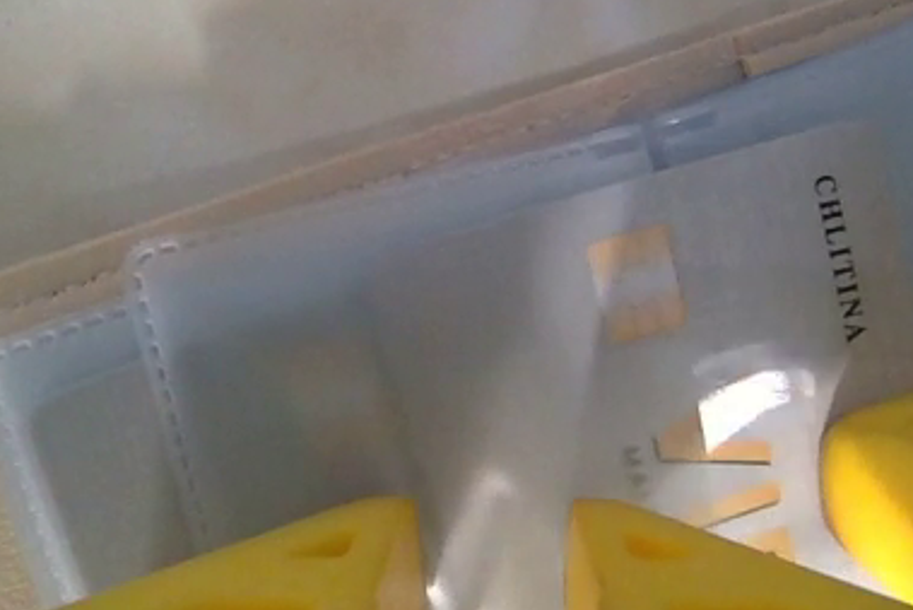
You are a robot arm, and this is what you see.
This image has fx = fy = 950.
the pale whitish credit card lateral side vs the fingertips ... Right.
Image up/down needed from the gripper's centerline for the pale whitish credit card ... Up.
the pale whitish credit card approach depth from fingertips ... 1.3 centimeters.
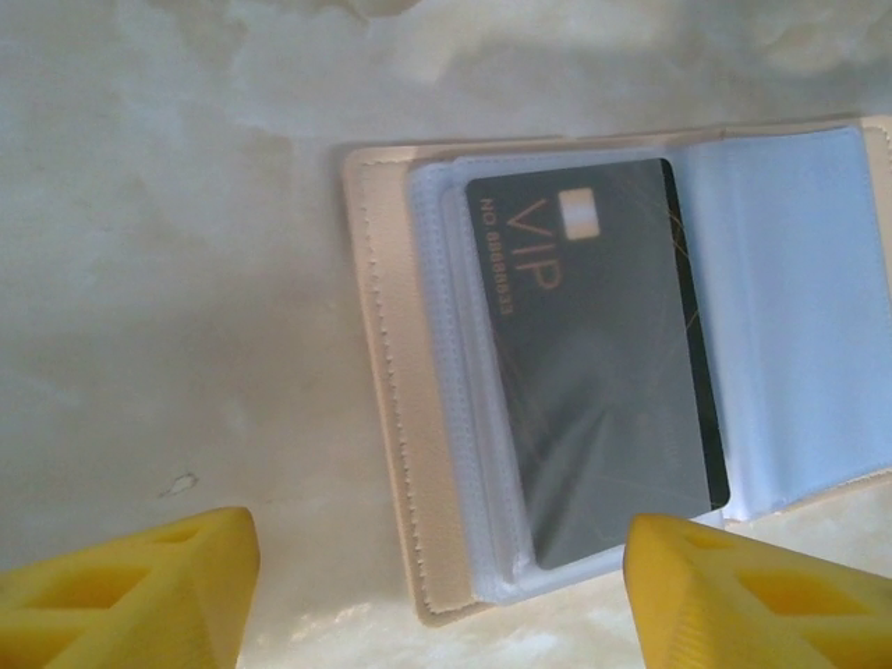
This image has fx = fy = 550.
the small tan card holder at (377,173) lateral side vs the fingertips ... Left.
Image up/down needed from the gripper's centerline for the black rectangular card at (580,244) ... Up.
the black rectangular card approach depth from fingertips ... 5.1 centimeters.
